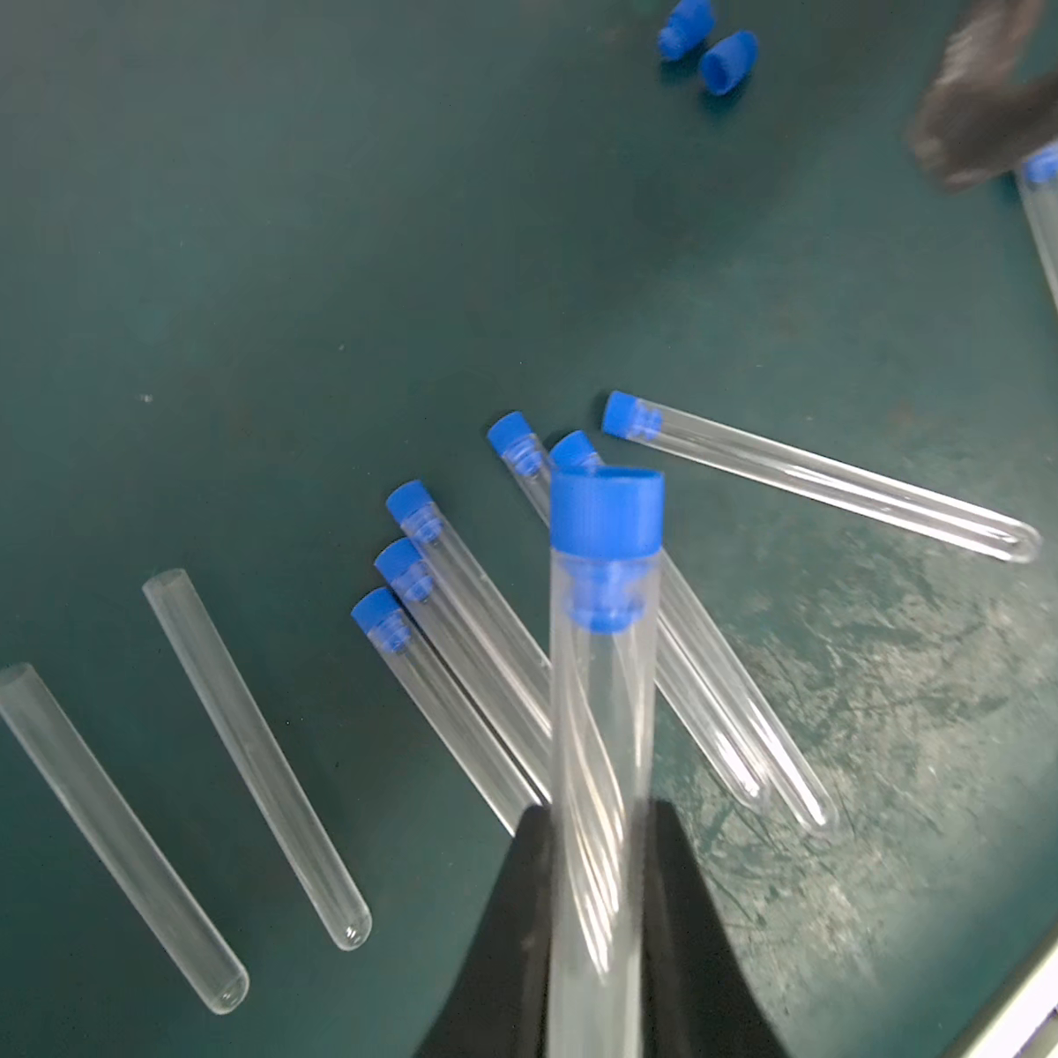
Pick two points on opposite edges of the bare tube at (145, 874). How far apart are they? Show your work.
True size ≈ 15.2 cm
Edges: (1, 671), (237, 1005)
Size in pixels = √((237 − 1)² + (1005 − 671)²) = 409 px
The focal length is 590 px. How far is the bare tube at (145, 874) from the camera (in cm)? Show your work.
Distance = focal length × true size ÷ size in pixels = 590 × 15.2 ÷ 409 = 21.9 cm
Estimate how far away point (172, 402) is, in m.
0.241
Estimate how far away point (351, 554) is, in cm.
22.9
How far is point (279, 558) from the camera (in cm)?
23.1
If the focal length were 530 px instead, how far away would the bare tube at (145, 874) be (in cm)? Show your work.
Distance = focal length × true size ÷ size in pixels = 530 × 15.2 ÷ 409 = 19.7 cm
